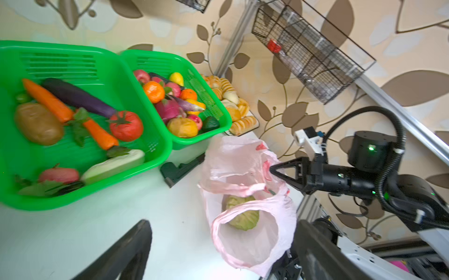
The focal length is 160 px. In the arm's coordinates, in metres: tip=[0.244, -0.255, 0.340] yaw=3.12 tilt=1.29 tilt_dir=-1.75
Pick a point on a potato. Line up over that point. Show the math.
Potato: pixel (38, 124)
Going straight down, the gripper lands: below the picture
Gap right in the picture ≈ -0.275 m
Gap up in the picture ≈ 0.217 m
Picture right, in the arm's axes = (cos(yaw), sin(yaw)) = (cos(3.12), sin(3.12)) = (-1.000, 0.022)
Picture up, in the arm's axes = (-sin(yaw), cos(yaw)) = (-0.022, -1.000)
Move = gap right * picture right + gap up * picture up = -0.275 * (-1.000, 0.022) + 0.217 * (-0.022, -1.000) = (0.270, -0.223) m
Target = tip + move = (0.244, -0.255) + (0.270, -0.223) = (0.514, -0.478) m
Length of the move = sqrt(0.270^2 + (-0.223)^2) = 0.350 m
Lined up to begin with (within 0.02 m)? 0.350 >= 0.02, so no
